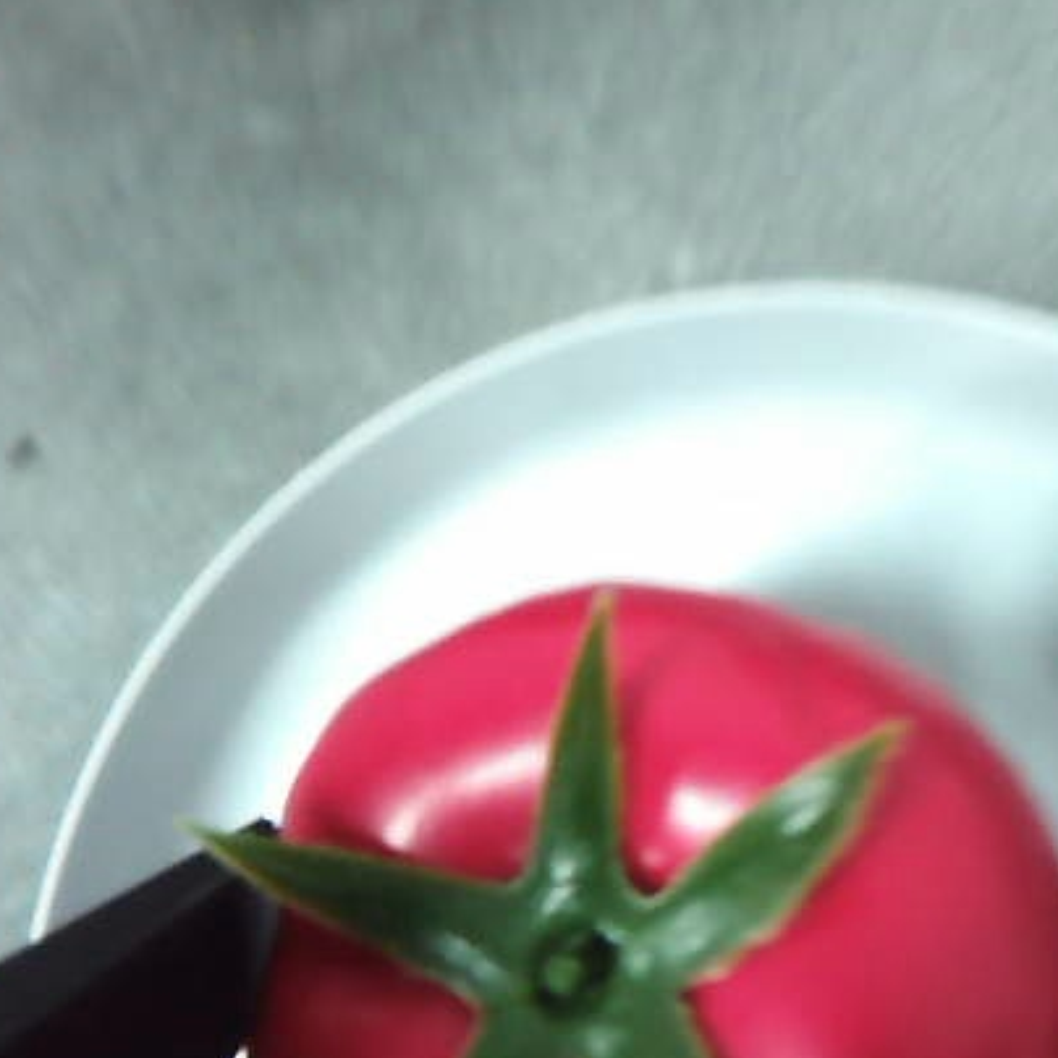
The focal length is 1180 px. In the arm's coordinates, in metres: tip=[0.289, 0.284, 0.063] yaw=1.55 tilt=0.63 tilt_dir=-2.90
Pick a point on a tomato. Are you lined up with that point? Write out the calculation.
Tomato: at (676, 941)
Going straight down, the gripper lands at: (706, 853)
Gap right in the image: about 0.004 m
Gap up in the image: about -0.006 m
Image right, in the arm's axes = (cos(yaw), sin(yaw)) = (cos(1.55), sin(1.55)) = (0.021, 1.000)
Image up, in the arm's axes = (-sin(yaw), cos(yaw)) = (-1.000, 0.021)
Move = gap right * image right + gap up * image up = 0.004 * (0.021, 1.000) + (-0.006) * (-1.000, 0.021) = (0.006, 0.004) m
New position = tip + move = (0.289, 0.284) + (0.006, 0.004) = (0.295, 0.288) m
Distance to move = sqrt(0.006^2 + 0.004^2) = 0.007 m
Lined up (within 0.02 m)? 0.007 < 0.02, so yes
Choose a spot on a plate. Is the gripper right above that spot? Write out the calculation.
Plate: at (886, 446)
Going straight down, the gripper lands at: (706, 853)
Gap right in the image: about 0.020 m
Gap up in the image: about 0.052 m
Image right, in the arm's axes = (cos(yaw), sin(yaw)) = (cos(1.55), sin(1.55)) = (0.021, 1.000)
Image up, in the arm's axes = (-sin(yaw), cos(yaw)) = (-1.000, 0.021)
Move = gap right * image right + gap up * image up = 0.020 * (0.021, 1.000) + 0.052 * (-1.000, 0.021) = (-0.052, 0.021) m
New position = tip + move = (0.289, 0.284) + (-0.052, 0.021) = (0.237, 0.305) m
Distance to move = sqrt((-0.052)^2 + 0.021^2) = 0.056 m
Lined up (within 0.02 m)? 0.056 >= 0.02, so no
